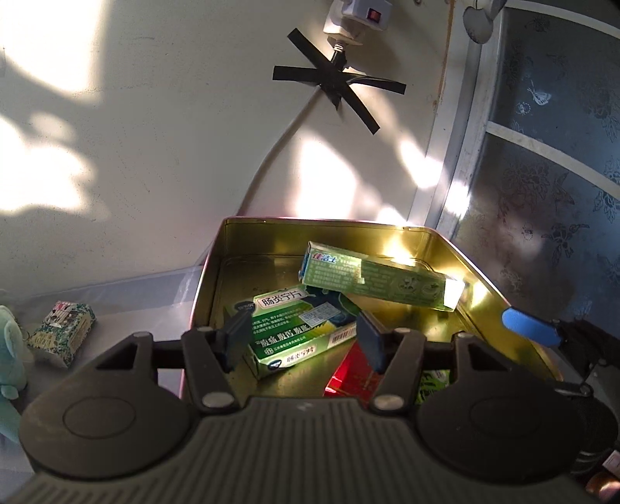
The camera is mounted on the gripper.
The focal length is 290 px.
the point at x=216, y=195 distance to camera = 34.2 cm
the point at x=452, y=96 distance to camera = 42.4 cm
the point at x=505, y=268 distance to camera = 45.0 cm
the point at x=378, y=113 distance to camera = 40.2 cm
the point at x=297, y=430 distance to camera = 5.3 cm
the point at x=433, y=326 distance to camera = 30.9 cm
